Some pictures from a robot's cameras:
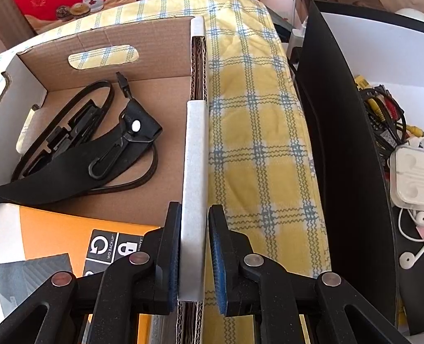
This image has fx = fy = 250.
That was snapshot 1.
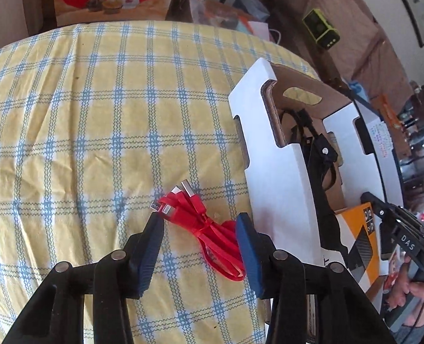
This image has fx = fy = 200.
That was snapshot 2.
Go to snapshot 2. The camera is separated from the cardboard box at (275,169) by 5.1 inches.
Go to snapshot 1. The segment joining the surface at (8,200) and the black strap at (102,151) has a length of 3.1 inches.
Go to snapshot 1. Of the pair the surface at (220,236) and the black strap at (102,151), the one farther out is the black strap at (102,151).
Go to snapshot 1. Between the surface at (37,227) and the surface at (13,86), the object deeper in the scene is the surface at (13,86).
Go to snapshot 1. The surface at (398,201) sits 7.4 inches from the camera.
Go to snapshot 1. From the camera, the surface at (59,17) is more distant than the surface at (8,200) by 14.6 inches.
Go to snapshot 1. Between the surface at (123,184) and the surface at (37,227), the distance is 2.7 inches.
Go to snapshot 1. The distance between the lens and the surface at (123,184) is 6.5 inches.
